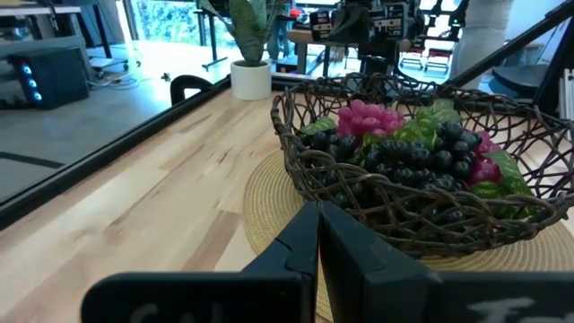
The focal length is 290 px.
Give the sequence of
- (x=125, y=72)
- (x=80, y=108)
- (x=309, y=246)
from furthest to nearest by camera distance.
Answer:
(x=125, y=72)
(x=80, y=108)
(x=309, y=246)

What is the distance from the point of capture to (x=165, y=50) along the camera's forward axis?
4.92m

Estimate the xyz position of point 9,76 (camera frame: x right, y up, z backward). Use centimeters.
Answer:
(-273.3, 85.5, -280.7)

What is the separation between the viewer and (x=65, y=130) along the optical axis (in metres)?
2.47

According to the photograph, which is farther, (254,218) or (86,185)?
(86,185)

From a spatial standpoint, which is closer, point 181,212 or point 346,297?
point 346,297

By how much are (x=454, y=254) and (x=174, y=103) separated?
645 millimetres

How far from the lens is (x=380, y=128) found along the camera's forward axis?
0.34 m

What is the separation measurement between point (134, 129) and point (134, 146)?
0.127ft

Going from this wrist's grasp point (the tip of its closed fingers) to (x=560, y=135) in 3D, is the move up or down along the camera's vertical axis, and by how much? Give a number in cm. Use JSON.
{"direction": "up", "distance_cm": 5.0}

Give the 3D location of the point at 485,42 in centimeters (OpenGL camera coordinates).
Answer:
(45.4, 28.2, -66.6)

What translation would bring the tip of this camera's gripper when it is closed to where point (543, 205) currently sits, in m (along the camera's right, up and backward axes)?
(0.156, -0.008, -0.079)

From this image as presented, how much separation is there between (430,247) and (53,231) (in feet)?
1.17

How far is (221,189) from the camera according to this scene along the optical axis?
36.9 cm

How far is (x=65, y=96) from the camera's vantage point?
296.4 cm

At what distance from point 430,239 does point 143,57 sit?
209.47 inches

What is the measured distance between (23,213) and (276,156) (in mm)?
309

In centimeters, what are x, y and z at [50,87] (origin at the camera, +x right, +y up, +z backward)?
(-234.3, 75.4, -281.3)

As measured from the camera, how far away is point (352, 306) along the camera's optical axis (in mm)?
69

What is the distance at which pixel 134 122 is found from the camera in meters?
2.68

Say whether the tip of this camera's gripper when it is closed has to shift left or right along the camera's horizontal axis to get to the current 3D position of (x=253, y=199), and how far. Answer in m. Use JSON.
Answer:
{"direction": "left", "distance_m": 0.054}

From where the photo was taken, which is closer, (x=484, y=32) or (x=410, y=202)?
(x=410, y=202)

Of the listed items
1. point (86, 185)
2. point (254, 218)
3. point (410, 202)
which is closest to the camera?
point (410, 202)

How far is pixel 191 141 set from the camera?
484 mm

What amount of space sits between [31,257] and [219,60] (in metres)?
4.96

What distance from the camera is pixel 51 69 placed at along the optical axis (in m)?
2.78

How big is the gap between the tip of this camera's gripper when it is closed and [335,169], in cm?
11.1
